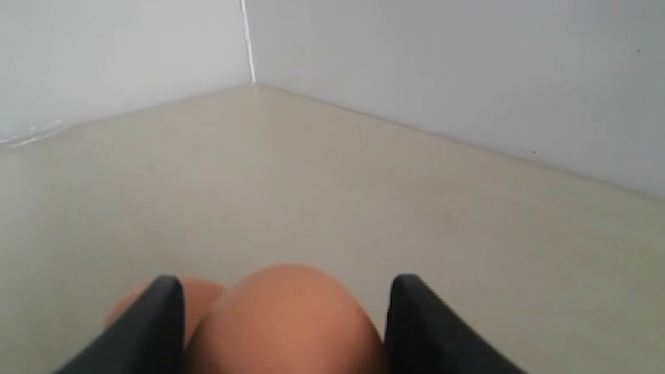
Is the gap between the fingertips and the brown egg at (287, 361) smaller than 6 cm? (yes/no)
Yes.
